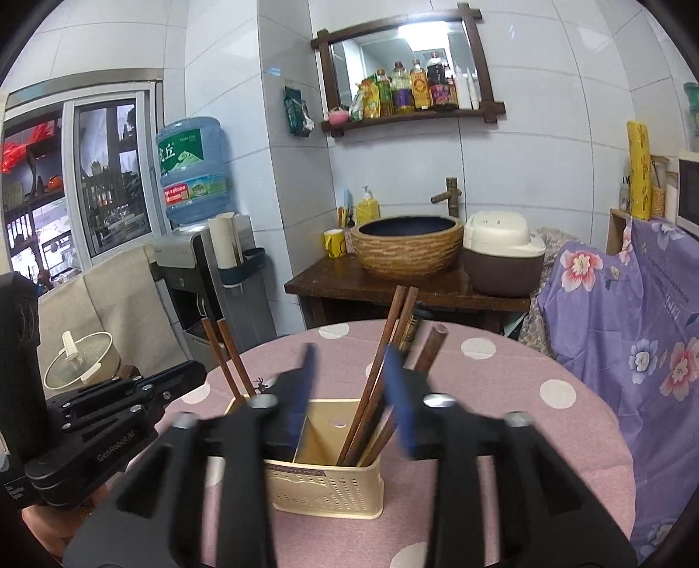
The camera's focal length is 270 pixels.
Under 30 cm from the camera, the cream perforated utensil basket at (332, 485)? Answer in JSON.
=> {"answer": true}
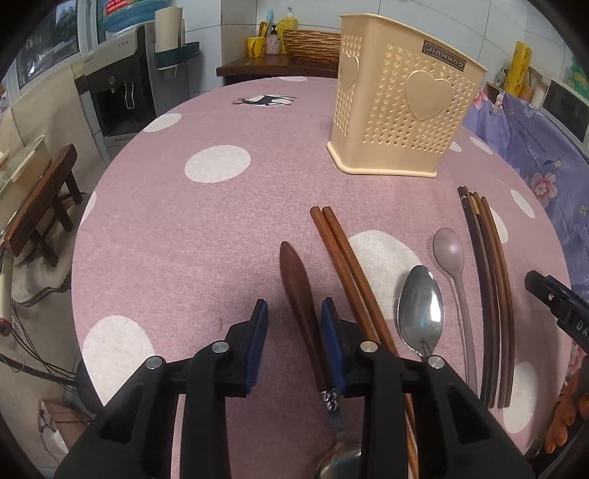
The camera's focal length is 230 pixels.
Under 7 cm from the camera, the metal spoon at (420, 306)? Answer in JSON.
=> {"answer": false}
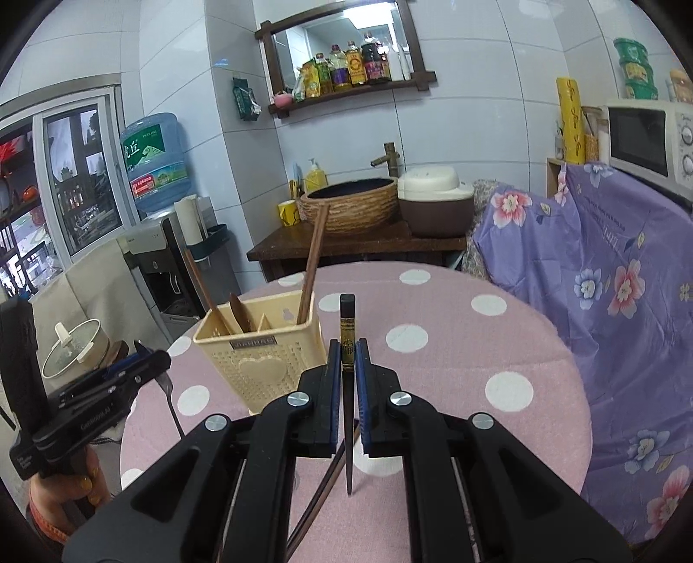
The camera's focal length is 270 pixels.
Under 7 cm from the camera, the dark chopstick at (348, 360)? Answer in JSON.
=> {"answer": false}
